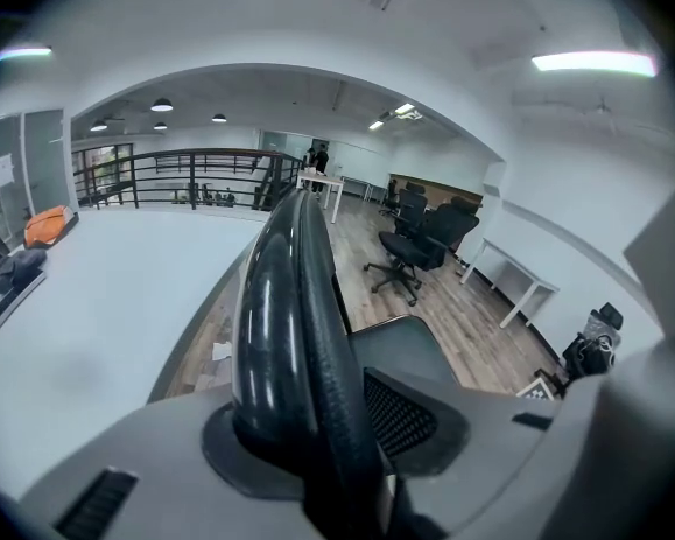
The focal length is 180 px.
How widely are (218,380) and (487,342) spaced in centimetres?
219.5

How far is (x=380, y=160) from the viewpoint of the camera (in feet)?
17.39

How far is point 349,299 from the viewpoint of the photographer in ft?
4.76

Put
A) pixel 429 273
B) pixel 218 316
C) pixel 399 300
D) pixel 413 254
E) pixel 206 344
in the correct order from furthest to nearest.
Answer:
pixel 429 273 → pixel 399 300 → pixel 413 254 → pixel 218 316 → pixel 206 344

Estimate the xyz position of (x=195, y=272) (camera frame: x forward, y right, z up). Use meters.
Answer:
(0.214, -0.207, -0.001)

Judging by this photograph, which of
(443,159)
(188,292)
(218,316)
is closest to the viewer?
(188,292)

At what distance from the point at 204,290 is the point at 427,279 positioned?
2.38 m

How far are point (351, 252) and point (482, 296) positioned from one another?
2042 millimetres

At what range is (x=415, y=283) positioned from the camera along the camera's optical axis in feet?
6.24

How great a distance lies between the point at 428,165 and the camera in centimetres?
432.6

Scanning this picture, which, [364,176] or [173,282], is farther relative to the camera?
[364,176]

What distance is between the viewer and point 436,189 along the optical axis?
4.08m

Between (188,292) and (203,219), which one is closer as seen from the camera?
(188,292)

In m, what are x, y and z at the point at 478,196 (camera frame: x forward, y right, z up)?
(2.902, 2.823, 1.510)

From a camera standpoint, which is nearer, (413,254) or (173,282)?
(173,282)

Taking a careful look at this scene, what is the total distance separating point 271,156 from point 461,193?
3.83 metres

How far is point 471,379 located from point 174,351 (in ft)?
5.21

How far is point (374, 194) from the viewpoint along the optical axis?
578.1 cm

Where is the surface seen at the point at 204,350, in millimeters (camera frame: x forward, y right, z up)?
(767, -729, -434)

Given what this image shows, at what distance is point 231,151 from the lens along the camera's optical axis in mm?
1929

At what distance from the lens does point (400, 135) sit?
4.97m

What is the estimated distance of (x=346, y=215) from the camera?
3994 millimetres

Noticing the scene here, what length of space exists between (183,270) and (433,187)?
5.33 meters
